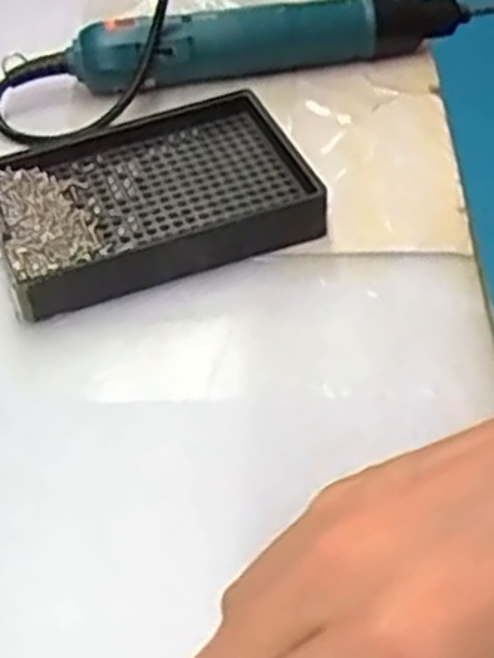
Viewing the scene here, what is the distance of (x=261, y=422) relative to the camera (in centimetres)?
34.9

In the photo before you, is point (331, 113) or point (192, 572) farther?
point (331, 113)

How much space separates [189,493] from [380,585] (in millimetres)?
148

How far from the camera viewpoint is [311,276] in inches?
15.64

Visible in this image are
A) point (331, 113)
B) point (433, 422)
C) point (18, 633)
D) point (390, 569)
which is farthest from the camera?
point (331, 113)

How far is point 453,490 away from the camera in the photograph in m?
0.206

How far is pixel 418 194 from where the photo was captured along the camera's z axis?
1.438 feet

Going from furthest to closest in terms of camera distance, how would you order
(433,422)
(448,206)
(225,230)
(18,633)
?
(448,206) > (225,230) > (433,422) > (18,633)

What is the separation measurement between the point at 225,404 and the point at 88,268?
8.1 cm

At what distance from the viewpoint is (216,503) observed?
33.0cm

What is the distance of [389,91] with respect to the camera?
0.494m

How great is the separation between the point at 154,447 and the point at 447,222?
6.83 inches

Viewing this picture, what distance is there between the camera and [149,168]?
43.4cm

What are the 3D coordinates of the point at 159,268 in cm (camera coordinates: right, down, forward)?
(-3.7, -2.5, 38.9)

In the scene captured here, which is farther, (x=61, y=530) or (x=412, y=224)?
(x=412, y=224)

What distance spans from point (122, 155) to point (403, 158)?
0.445 ft

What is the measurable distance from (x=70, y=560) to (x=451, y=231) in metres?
0.222

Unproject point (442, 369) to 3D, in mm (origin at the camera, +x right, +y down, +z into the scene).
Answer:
(74, 16, 363)

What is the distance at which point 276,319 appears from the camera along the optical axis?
1.240 ft

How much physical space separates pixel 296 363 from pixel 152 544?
0.303 ft

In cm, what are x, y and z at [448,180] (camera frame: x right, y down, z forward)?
(9.3, -6.9, 44.3)

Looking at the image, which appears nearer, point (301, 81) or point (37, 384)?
point (37, 384)

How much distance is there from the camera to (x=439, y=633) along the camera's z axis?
181 mm
